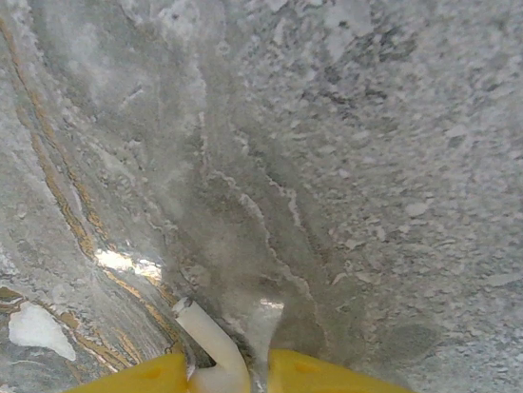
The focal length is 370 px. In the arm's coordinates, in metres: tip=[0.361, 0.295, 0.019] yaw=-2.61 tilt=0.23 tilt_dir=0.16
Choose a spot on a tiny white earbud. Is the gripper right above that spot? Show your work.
Tiny white earbud: at (221, 385)
Spot straight below the gripper: (228, 369)
Gap right in the image ≈ -0.001 m
Gap up in the image ≈ -0.002 m
Image right, in the arm's axes = (cos(yaw), sin(yaw)) = (cos(-2.61), sin(-2.61)) = (-0.862, -0.507)
Image up, in the arm's axes = (-sin(yaw), cos(yaw)) = (0.507, -0.862)
Move = gap right × image right + gap up × image up = -0.001 × (-0.862, -0.507) + (-0.002) × (0.507, -0.862) = (0.000, 0.002) m
Goal = tip + move = (0.361, 0.295) + (0.000, 0.002) = (0.361, 0.297) m
Length of the move = √(0.000² + 0.002²) = 0.002 m
Lined up (within 0.02 m)? 0.002 < 0.02, so yes
